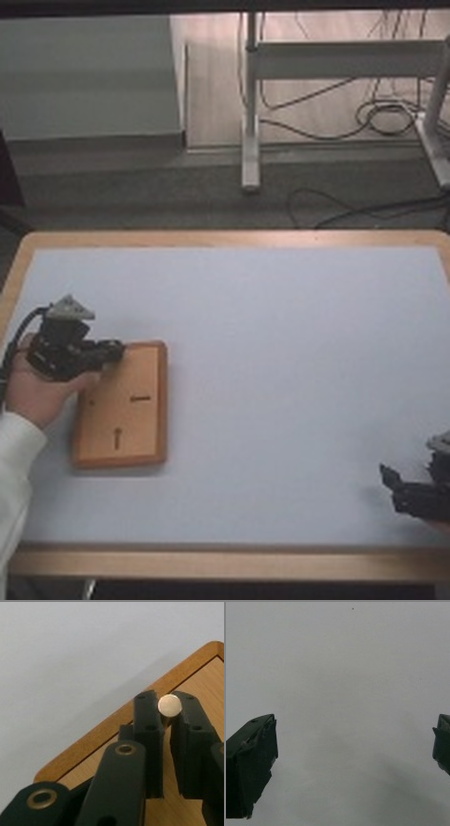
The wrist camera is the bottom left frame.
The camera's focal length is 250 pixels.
With the small pale round peg at pixel (169, 704) as zero, what's the depth of pixel (67, 693) (inches)? 3.1 inches
Compute the depth of pixel (73, 662) in camera coordinates. (Unit: inches) 7.6 inches
Let me know the depth of pixel (217, 631). (Unit: inches) 8.1 inches
